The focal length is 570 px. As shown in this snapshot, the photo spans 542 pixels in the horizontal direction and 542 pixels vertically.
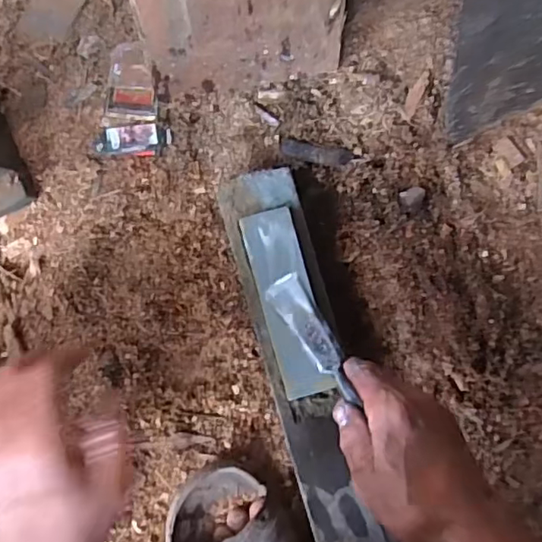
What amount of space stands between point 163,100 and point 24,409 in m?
0.33

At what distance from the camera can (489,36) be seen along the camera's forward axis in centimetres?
45.3

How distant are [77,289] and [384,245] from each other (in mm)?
310

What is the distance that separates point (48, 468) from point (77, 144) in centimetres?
33.8

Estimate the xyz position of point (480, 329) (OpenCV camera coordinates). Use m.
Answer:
(0.205, 0.057, 0.564)

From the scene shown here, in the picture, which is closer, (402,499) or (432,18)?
(402,499)

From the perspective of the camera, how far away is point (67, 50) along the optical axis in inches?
22.52

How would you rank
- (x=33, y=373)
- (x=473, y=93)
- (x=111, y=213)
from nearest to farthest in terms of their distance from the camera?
(x=33, y=373), (x=473, y=93), (x=111, y=213)

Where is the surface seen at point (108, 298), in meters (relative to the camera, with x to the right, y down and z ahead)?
(-0.163, 0.027, 0.580)

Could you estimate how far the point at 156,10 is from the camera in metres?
0.48

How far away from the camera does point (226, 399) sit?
1.900 feet

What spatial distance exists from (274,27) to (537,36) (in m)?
0.23

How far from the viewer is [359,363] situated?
44.3 centimetres

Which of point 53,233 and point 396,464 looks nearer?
point 396,464

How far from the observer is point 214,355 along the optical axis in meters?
0.59

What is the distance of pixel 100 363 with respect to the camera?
0.57m

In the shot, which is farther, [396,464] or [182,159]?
[182,159]

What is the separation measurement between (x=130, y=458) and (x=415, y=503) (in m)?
0.31

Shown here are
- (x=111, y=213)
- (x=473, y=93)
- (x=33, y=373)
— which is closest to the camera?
(x=33, y=373)

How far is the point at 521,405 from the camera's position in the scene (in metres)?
0.58

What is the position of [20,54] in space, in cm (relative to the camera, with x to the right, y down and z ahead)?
(-25.8, -22.3, 57.5)

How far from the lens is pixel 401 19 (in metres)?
0.58

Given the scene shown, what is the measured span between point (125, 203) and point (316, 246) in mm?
195
